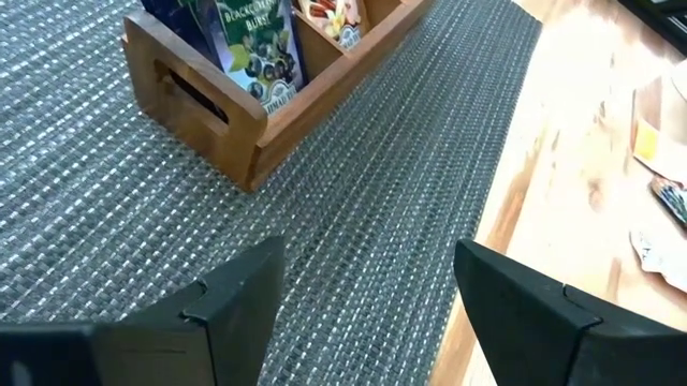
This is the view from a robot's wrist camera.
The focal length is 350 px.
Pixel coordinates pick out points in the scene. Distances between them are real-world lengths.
The segment joining the spot at pixel (356, 258) and the spot at pixel (523, 309) has a length of 0.13m.
Looking through the camera, the spot at pixel (356, 258) is about 0.20m away.
The depth of the spot at pixel (272, 340) is 0.17m.
From the viewpoint of this photo, the spot at pixel (389, 273) is 0.20m away.
